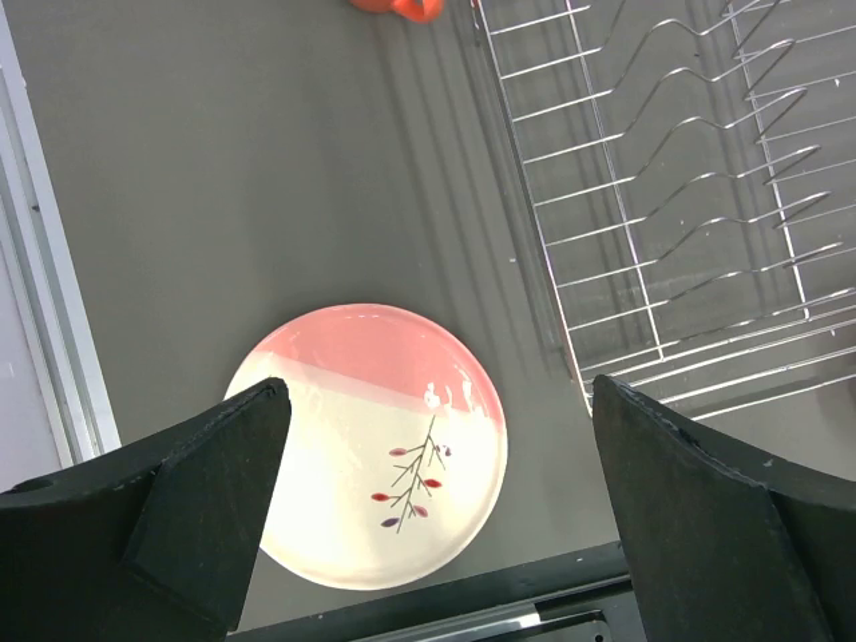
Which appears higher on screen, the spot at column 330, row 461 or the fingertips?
The fingertips.

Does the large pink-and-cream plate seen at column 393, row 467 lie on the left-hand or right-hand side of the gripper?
Left.

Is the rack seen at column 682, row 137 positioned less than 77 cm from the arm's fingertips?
Yes.

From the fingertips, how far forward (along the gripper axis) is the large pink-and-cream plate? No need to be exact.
Approximately 8 cm.

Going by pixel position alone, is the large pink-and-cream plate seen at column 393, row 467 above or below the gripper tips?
Below.

